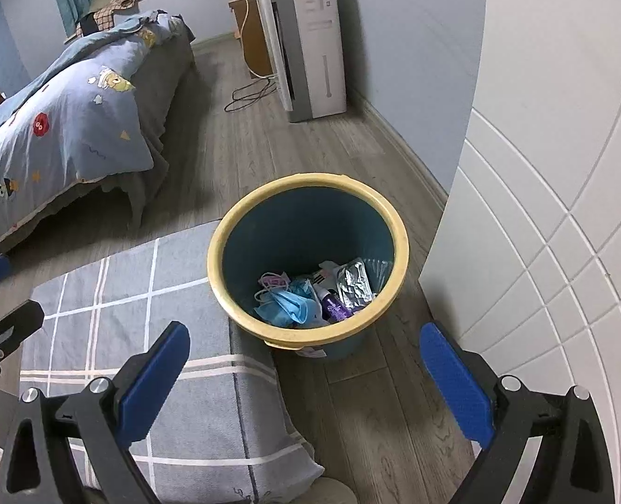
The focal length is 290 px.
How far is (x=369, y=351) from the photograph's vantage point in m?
0.526

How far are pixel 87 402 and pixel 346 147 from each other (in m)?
0.943

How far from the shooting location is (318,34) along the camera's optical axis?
755mm

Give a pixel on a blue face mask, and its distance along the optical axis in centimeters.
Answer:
(288, 307), 43.8 centimeters

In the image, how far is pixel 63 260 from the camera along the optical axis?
779 millimetres

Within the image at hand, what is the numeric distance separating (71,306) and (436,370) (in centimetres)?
57.7

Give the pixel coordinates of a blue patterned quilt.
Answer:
[60, 127]

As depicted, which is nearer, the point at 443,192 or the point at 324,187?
the point at 324,187

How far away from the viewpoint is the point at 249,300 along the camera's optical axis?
45.6cm

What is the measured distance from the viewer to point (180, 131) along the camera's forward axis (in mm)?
1140

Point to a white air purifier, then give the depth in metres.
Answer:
(308, 38), 0.763 metres

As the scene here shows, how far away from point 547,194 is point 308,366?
482 millimetres

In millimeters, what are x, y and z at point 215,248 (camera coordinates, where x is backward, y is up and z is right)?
(-371, 4, -127)

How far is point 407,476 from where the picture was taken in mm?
375

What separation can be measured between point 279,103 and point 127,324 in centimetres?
111.7

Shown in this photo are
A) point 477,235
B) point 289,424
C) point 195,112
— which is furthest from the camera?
point 195,112

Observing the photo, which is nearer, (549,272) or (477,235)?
(549,272)

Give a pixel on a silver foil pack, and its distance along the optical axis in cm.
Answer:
[355,286], 50.7 cm

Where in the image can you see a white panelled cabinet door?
(564, 174)

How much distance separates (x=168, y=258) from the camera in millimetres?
418

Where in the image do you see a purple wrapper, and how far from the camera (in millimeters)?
(336, 309), 500 millimeters

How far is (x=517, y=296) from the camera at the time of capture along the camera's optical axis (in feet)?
0.852

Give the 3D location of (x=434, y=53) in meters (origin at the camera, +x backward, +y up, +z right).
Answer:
(-0.458, 0.416, 0.264)
